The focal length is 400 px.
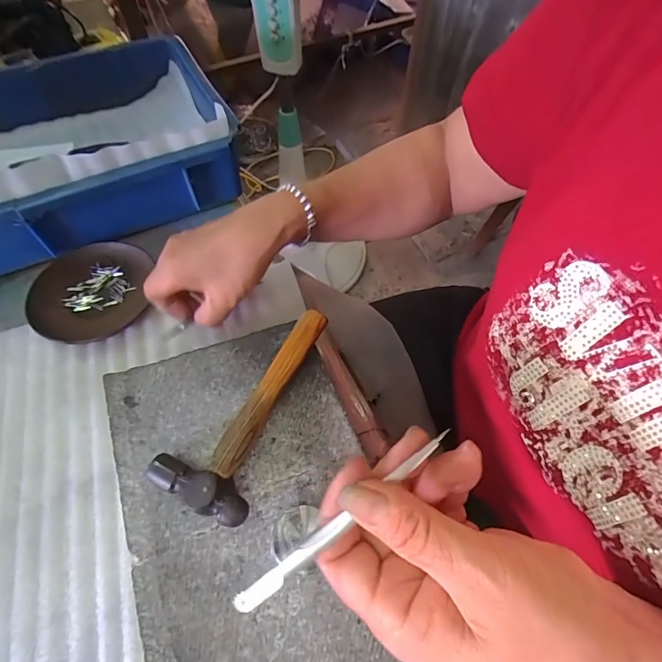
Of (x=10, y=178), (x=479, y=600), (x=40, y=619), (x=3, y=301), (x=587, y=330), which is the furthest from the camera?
(x=3, y=301)

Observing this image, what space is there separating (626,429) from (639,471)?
0.019 m

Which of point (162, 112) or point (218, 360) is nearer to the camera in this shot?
point (218, 360)

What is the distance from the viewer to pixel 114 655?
0.251 meters

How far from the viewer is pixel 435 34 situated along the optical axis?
87.0 cm

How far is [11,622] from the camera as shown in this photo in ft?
0.857

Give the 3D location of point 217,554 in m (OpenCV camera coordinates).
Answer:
(-0.066, 0.130, 0.234)

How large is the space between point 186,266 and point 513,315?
0.767 feet

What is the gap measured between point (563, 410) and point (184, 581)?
23.1 centimetres

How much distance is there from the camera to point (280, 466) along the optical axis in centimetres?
26.1

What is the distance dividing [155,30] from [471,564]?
135.4 cm

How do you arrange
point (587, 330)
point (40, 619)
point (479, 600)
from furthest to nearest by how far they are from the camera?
point (40, 619), point (587, 330), point (479, 600)

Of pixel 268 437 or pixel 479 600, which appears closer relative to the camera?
pixel 479 600

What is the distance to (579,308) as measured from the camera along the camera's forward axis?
210 mm

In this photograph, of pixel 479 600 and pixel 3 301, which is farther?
pixel 3 301

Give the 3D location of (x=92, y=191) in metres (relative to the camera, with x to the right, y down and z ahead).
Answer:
(-0.218, -0.127, 0.368)

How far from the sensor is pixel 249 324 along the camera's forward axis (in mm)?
381

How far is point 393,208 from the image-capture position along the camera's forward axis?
356mm

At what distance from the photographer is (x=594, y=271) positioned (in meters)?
0.202

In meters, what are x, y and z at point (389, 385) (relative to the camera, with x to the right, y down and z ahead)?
(0.061, 0.056, 0.418)

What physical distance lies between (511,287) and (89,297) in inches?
14.75

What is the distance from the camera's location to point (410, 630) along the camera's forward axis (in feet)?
0.478

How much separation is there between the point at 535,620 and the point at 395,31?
1874 millimetres
